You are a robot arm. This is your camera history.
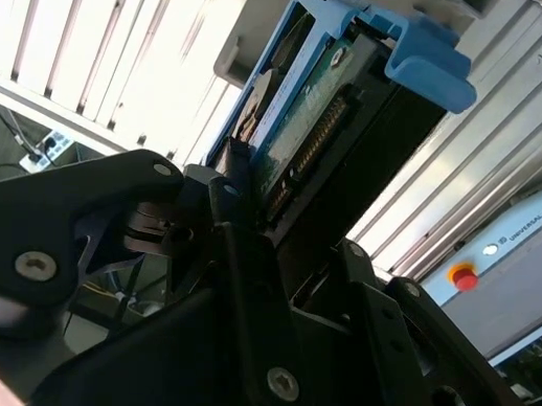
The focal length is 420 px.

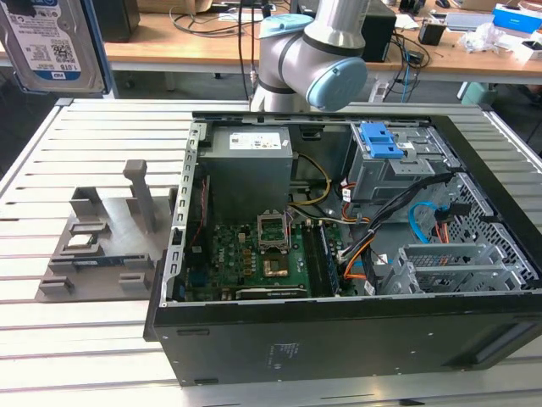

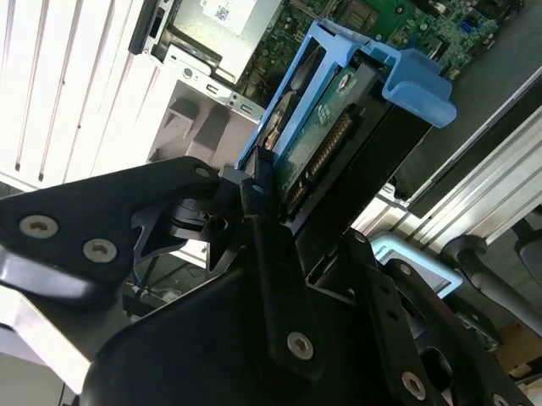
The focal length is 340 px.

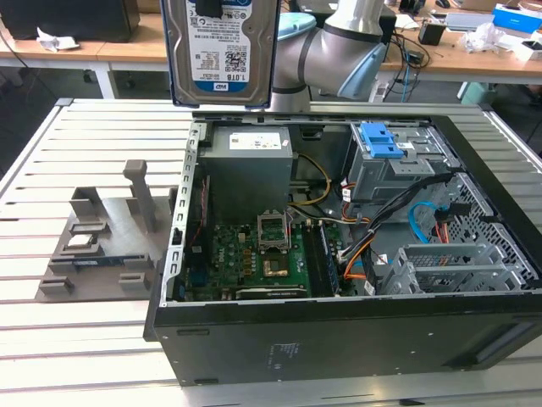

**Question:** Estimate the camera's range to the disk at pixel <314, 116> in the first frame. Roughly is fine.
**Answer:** around 12 centimetres

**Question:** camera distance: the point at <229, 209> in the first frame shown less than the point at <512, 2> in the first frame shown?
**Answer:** yes

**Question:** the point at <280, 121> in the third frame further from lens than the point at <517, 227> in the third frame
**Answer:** no

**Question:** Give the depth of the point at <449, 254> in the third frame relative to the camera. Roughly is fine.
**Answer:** around 64 centimetres

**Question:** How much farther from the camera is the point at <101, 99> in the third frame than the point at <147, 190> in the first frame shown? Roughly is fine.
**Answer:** 41 centimetres

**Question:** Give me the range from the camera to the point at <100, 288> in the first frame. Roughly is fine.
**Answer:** around 163 centimetres

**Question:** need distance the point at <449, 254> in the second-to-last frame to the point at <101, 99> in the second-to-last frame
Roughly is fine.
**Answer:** around 67 centimetres

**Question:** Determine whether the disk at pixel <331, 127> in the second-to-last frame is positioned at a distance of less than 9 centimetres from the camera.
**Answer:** no

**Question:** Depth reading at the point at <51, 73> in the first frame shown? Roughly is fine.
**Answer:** around 46 centimetres

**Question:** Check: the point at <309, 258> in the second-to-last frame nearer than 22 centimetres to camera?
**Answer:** yes

